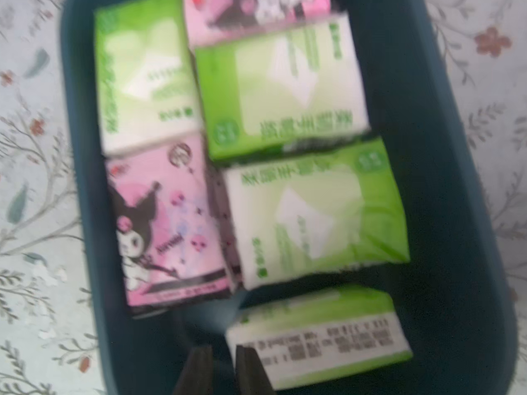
Is the storage box at (453,177) within a radius of 14 centimeters around the gripper fingertips?
A: No B: Yes
-> B
